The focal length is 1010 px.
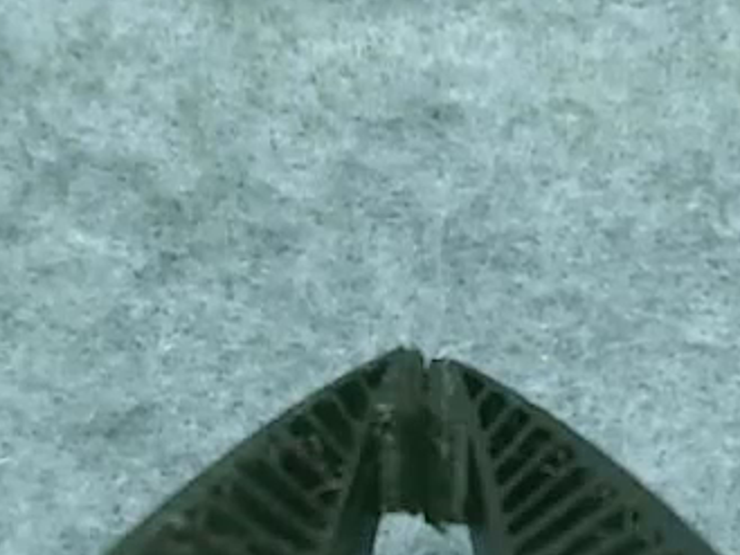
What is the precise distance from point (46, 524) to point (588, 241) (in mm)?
92

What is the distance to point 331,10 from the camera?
6.17 inches

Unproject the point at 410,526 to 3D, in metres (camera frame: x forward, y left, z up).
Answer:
(0.159, -0.006, -0.038)

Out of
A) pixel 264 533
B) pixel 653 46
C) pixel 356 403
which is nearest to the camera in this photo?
pixel 264 533

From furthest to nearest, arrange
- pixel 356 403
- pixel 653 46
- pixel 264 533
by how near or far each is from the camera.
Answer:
1. pixel 653 46
2. pixel 356 403
3. pixel 264 533

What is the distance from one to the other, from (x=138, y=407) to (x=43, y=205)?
34 millimetres

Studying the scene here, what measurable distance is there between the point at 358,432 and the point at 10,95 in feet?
0.29

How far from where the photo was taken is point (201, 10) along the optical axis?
159 mm

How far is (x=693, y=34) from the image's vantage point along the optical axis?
150 mm

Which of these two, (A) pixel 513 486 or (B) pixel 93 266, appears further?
(B) pixel 93 266

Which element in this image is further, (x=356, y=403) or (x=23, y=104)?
(x=23, y=104)

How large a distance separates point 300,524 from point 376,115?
7.7 cm

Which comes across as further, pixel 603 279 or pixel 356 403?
pixel 603 279

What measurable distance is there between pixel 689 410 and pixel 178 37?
0.319ft

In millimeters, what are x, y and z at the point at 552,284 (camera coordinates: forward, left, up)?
(154, -28, -1)

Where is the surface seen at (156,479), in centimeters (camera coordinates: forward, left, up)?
(16.2, 3.2, -3.0)

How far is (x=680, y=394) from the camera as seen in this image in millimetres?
152

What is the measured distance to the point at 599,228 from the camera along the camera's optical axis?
153mm

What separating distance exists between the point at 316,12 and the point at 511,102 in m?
0.03

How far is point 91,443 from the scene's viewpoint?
163 mm

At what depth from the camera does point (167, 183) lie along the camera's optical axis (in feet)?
0.53

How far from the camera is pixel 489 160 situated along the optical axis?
0.15m

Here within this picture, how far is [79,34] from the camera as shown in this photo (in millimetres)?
161
